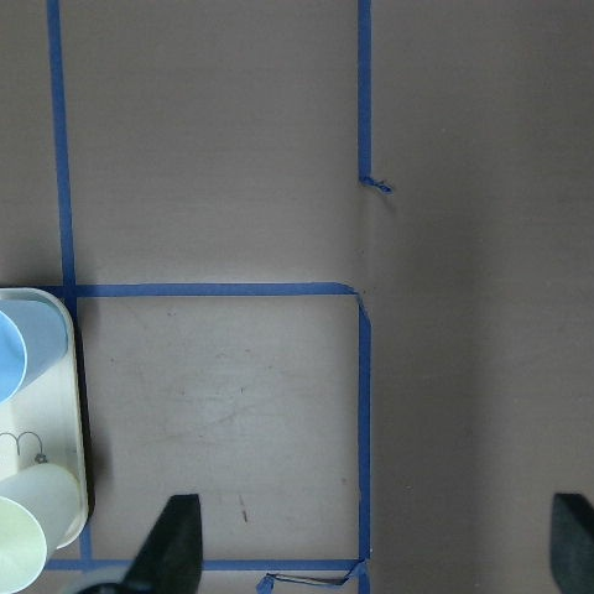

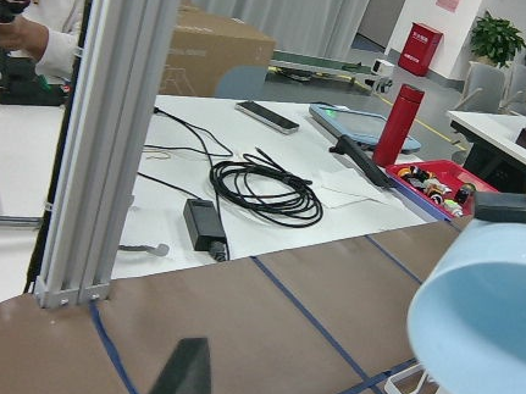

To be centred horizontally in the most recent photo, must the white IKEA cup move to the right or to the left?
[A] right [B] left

[B] left

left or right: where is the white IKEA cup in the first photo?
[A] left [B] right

[A] left

